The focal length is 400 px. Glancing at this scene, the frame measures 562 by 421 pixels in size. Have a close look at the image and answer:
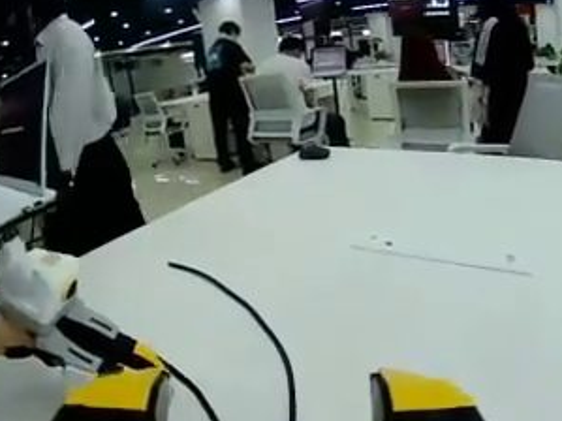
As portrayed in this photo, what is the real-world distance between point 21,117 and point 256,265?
0.538 m

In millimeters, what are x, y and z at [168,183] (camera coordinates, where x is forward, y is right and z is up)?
(3948, -1156, 277)

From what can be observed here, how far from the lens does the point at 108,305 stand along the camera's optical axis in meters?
0.542

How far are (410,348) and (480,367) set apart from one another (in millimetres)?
79

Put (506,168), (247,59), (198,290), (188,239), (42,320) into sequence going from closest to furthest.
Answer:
1. (42,320)
2. (198,290)
3. (188,239)
4. (506,168)
5. (247,59)

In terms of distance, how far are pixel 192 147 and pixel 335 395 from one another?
176.14 inches

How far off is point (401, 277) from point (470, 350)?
171 millimetres

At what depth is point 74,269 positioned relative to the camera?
330mm

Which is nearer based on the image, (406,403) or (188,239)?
(406,403)

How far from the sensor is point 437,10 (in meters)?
2.778

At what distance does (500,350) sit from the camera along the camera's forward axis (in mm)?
350

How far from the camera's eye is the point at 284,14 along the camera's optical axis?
222.59 inches

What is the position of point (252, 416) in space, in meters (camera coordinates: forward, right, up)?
(0.332, -0.025, -0.191)

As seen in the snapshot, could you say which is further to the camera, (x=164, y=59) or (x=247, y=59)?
(x=164, y=59)

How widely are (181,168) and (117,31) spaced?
9.471 feet

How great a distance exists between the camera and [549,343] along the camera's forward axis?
33.8cm

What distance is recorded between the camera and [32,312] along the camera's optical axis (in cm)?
28.9

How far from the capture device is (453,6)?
2707 mm

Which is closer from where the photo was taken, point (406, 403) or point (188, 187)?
point (406, 403)

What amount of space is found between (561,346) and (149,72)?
6169mm

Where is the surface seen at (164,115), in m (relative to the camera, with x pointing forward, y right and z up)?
(4.315, -1.334, 1.084)

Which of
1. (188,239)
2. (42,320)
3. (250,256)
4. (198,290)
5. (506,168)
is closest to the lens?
(42,320)

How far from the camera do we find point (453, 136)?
2.018 m
